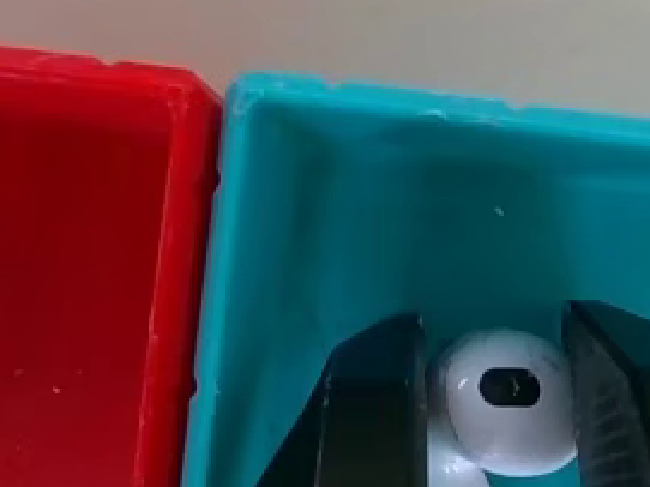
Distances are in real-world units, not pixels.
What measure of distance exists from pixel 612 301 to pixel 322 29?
1.79 inches

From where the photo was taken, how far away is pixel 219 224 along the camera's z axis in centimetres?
7.8

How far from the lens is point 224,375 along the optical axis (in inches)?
3.19

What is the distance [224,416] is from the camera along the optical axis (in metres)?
0.083

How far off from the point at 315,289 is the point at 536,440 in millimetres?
29

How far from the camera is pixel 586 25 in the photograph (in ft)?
0.357

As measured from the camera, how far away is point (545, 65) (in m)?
0.109

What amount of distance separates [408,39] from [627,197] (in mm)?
31

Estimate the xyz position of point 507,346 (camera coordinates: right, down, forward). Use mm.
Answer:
(19, 10, 95)

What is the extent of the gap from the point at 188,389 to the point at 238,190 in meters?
0.027

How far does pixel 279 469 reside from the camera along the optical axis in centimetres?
7.2

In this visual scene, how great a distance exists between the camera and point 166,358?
0.089 metres

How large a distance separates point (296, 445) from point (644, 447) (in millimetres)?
27

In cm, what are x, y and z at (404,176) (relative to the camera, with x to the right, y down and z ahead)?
(0.9, -0.7, 10.4)

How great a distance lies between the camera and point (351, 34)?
11.1cm

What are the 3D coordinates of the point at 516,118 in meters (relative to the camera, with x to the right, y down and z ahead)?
(0.015, -0.010, 0.072)

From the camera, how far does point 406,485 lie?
0.216 feet
